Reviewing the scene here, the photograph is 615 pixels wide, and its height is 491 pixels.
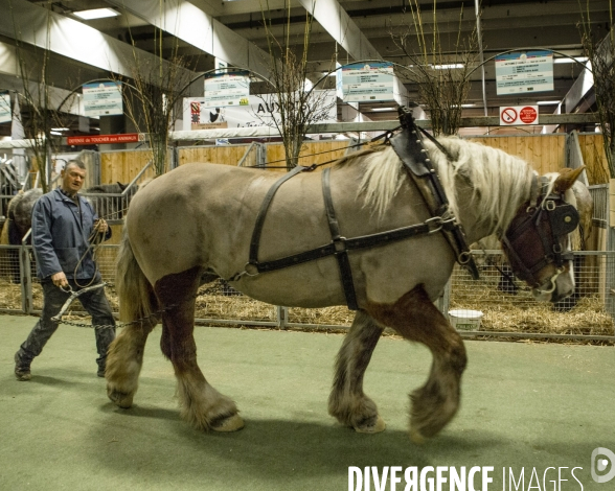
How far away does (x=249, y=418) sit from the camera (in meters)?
2.96

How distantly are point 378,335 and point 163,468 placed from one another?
121 centimetres

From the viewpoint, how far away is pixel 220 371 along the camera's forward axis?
3837 mm

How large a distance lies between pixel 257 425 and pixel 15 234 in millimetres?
5426

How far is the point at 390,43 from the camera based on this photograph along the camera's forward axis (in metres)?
10.2

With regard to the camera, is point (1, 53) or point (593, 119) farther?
point (1, 53)

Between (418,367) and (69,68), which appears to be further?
(69,68)

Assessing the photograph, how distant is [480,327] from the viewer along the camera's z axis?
479 centimetres

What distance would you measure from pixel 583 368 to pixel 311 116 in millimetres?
3171

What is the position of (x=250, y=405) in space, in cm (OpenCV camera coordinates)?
(-34, 97, 315)

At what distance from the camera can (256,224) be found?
2.49 m

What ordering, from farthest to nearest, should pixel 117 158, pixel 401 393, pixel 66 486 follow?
pixel 117 158
pixel 401 393
pixel 66 486

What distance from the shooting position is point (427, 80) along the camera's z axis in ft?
14.8

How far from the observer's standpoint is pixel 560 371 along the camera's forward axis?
3.74m

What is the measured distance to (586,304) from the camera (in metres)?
4.93

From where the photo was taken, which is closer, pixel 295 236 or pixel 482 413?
pixel 295 236

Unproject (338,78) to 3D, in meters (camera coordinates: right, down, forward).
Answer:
(0.38, -2.06, 6.46)

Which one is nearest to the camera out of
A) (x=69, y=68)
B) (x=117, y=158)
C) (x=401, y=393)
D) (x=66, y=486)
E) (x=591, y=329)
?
(x=66, y=486)

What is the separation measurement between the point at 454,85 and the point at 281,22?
221 inches

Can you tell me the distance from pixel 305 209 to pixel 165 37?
8.35 meters

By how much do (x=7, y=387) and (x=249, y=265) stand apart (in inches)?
84.9

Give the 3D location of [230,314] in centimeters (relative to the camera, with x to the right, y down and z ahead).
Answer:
(-79, 72, 538)

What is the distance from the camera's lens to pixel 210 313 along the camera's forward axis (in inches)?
214
